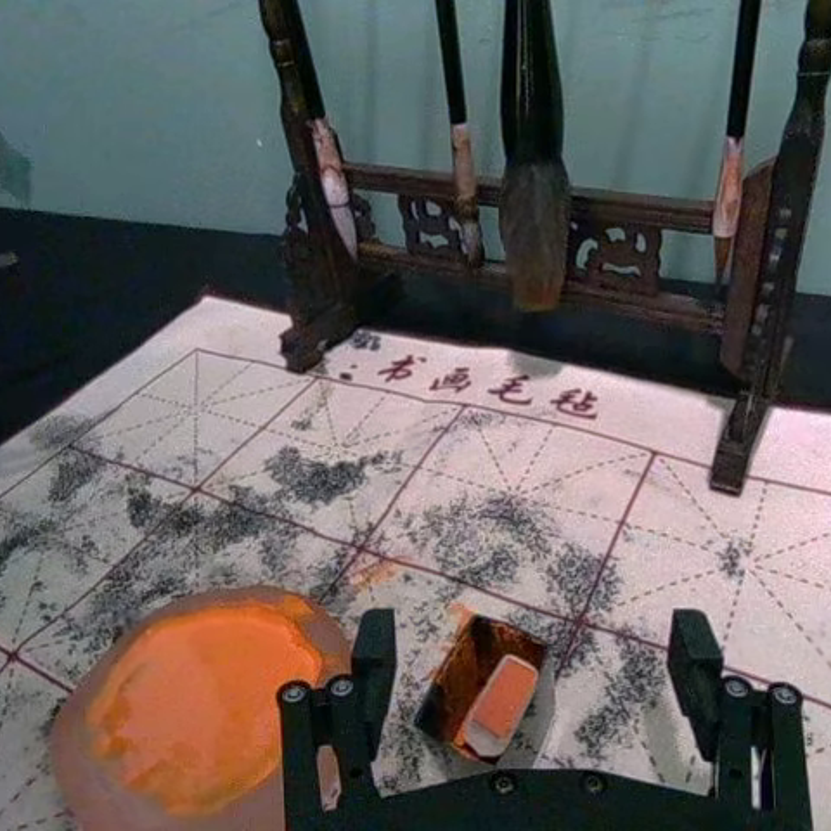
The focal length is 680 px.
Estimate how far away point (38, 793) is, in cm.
22.7
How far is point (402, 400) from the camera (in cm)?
37.0
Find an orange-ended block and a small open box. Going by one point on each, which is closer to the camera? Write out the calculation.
Orange-ended block: at (501, 698), depth ≈ 16.2 cm
Small open box: at (456, 684), depth ≈ 20.0 cm
Compare the depths: 16.2 < 20.0
Closer to the camera: orange-ended block
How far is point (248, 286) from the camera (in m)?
0.50
